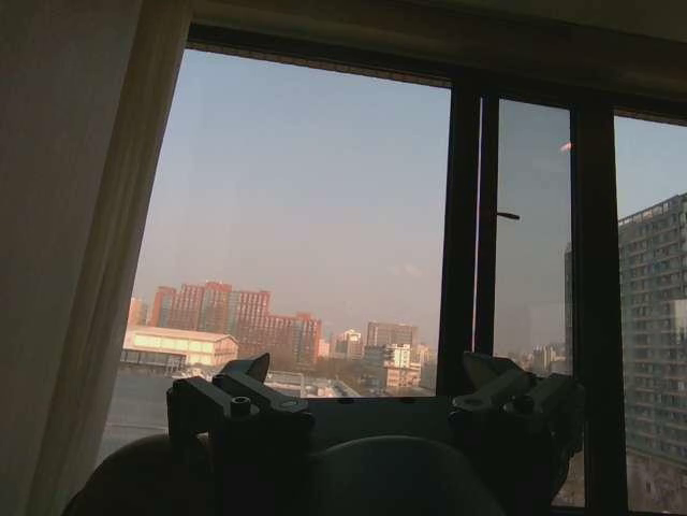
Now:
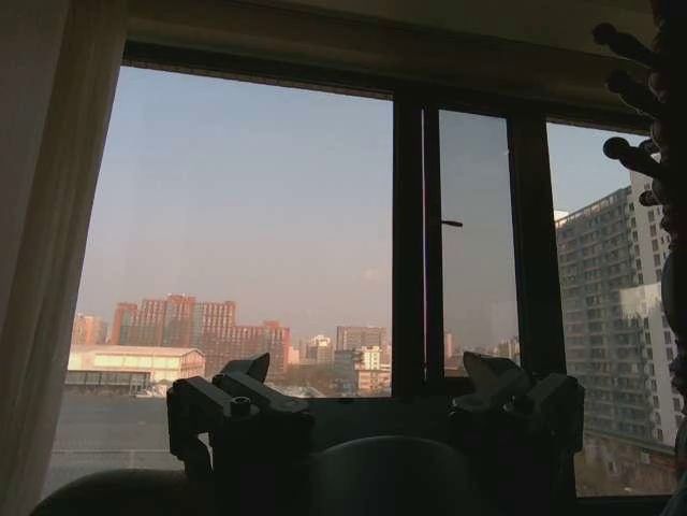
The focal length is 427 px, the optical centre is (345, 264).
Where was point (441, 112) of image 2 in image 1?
[502, 101]
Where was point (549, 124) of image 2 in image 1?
[617, 117]
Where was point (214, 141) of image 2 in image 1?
[271, 124]
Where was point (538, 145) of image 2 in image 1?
[603, 139]
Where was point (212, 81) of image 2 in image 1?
[271, 64]
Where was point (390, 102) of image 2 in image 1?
[448, 90]
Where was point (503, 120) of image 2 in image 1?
[567, 112]
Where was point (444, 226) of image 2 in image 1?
[500, 218]
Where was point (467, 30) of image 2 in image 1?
[535, 16]
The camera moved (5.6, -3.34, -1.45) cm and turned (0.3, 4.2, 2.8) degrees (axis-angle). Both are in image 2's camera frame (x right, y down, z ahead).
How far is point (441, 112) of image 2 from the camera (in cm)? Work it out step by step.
Match in image 1: (502, 101)
Lens distortion: small
Corrected for the turn = (502, 101) rotated by (-0.3, -4.2, -2.8) degrees = (459, 101)
Parallax in x = 459 - 441 = 18 px
Pixels from centre = 459 - 345 = 114 px
Depth = (focal length * move right - pixels from centre * move ahead) / parallax = (427 * 5.6 - 114 * (-1.45)) / 18 = (2391.2 - (-165.3)) / 18 = 2556.5 / 18 = 142.0 cm
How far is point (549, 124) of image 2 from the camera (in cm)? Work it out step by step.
Match in image 1: (617, 117)
Lens distortion: small
Corrected for the turn = (617, 117) rotated by (-0.3, -4.2, -2.8) degrees = (567, 114)
Parallax in x = 567 - 549 = 18 px
Pixels from centre = 567 - 345 = 222 px
Depth = (focal length * move right - pixels from centre * move ahead) / parallax = (427 * 5.6 - 222 * (-1.45)) / 18 = (2391.2 - (-321.9)) / 18 = 2713.1 / 18 = 150.7 cm
